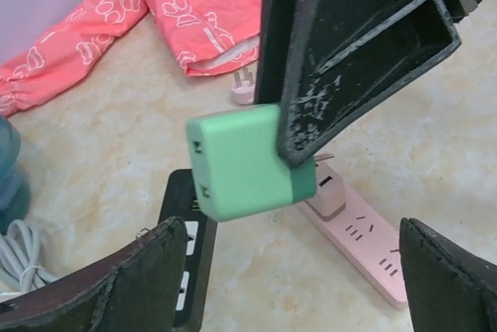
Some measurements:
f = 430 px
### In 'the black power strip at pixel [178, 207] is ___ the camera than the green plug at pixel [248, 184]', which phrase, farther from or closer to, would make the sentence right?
farther from

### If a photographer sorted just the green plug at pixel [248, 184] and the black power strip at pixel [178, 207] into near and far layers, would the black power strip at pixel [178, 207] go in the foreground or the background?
the background

